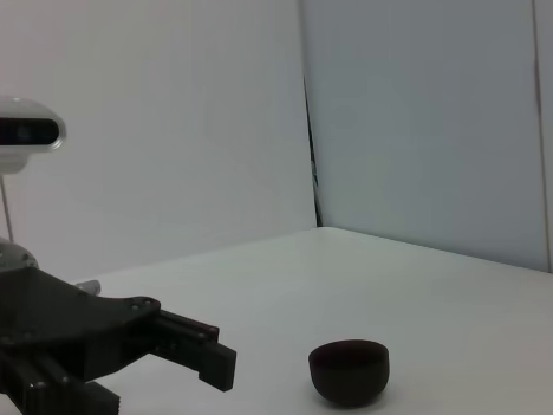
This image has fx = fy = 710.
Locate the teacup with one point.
(x=349, y=369)
